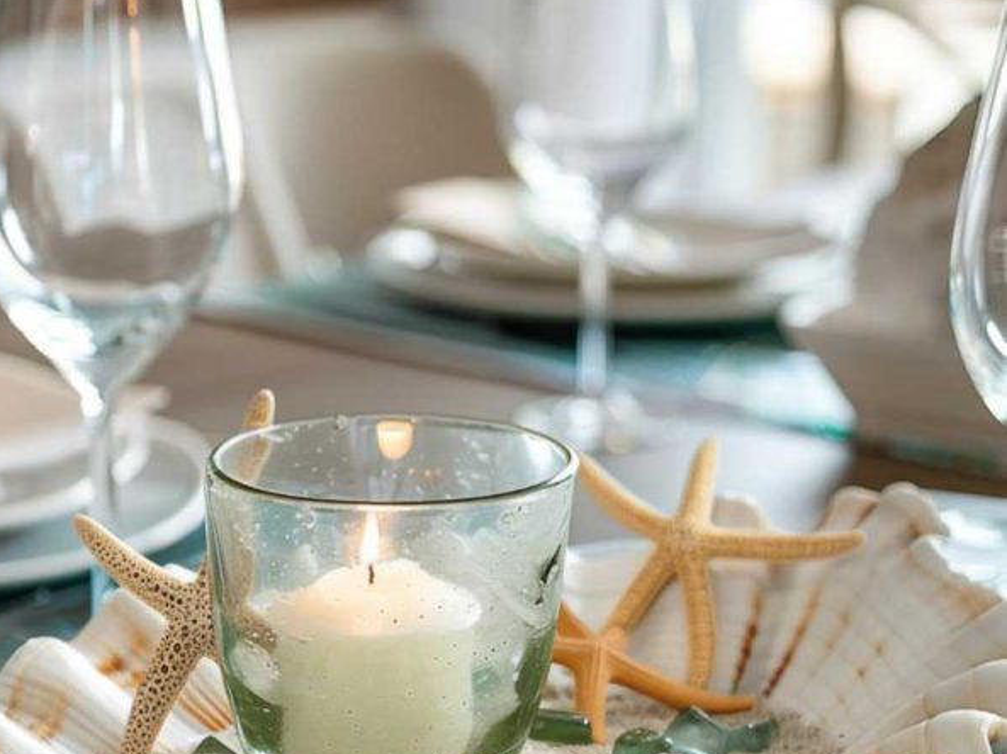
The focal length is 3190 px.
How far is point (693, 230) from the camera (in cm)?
154.8
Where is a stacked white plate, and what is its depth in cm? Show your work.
Location: (542, 260)
Opposite edges: (371, 245), (827, 270)
Apparent size = √((827 − 371)² + (270 − 245)²) = 457 px
True size ≈ 20.8 cm
Depth = focal length × true size ÷ apparent size = 3190 × 20.8 ÷ 457 = 145.2 cm
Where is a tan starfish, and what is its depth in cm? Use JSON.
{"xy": [175, 610], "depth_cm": 82.0}
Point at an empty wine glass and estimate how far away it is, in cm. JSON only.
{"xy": [99, 143], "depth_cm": 95.9}
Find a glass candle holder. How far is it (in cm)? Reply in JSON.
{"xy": [386, 596], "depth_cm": 78.1}
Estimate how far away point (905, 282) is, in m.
1.194
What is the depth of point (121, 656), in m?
0.857
